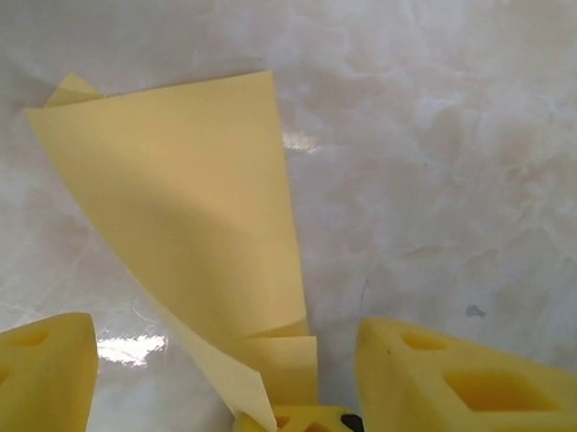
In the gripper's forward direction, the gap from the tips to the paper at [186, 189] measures 8.2 centimetres.
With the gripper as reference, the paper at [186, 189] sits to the left.
